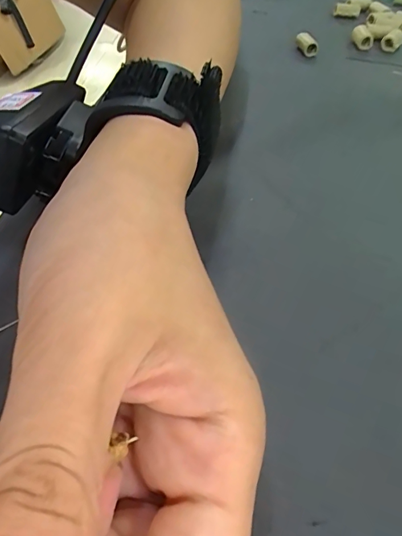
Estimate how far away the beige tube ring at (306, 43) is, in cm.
30.6
